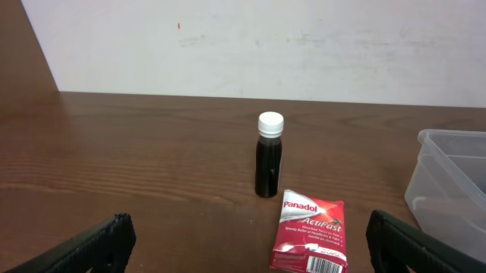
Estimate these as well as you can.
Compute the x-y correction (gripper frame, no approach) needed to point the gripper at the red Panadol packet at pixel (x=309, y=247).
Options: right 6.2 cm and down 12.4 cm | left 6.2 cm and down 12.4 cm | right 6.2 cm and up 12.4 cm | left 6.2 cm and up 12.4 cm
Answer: right 6.2 cm and down 12.4 cm
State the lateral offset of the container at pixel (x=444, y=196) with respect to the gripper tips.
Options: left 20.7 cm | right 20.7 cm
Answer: right 20.7 cm
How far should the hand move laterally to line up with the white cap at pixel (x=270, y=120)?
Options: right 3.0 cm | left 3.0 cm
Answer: right 3.0 cm
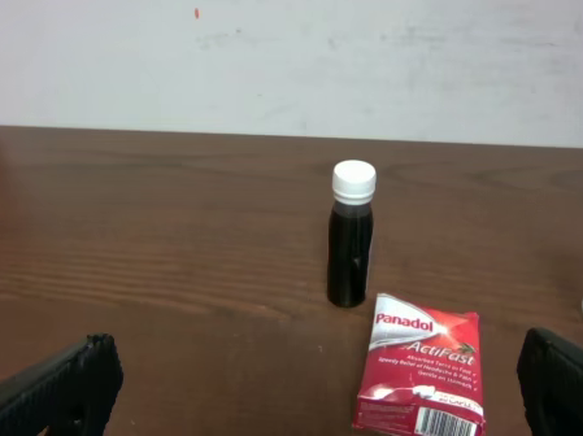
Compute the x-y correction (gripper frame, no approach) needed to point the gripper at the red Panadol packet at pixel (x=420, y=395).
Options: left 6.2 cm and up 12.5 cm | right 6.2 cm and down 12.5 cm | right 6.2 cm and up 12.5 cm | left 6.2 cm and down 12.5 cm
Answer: right 6.2 cm and down 12.5 cm
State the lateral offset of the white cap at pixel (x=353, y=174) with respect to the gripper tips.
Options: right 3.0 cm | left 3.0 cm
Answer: right 3.0 cm
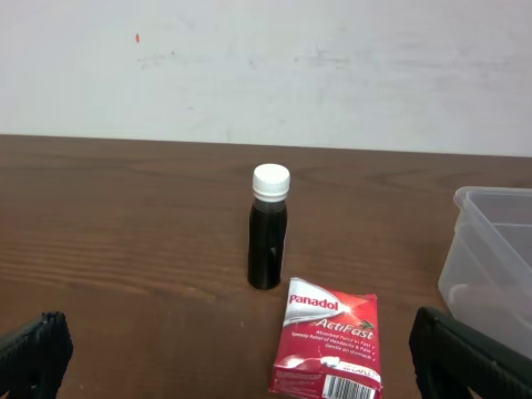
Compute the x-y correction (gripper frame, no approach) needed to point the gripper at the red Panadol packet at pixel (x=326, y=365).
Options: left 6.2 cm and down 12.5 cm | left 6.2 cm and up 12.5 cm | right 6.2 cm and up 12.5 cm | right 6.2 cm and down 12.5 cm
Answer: right 6.2 cm and down 12.5 cm
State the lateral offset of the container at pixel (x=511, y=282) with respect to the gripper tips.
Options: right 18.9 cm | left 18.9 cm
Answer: right 18.9 cm
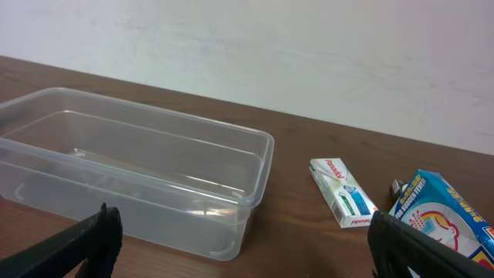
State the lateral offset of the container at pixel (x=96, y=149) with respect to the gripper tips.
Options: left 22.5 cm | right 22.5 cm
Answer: left 22.5 cm
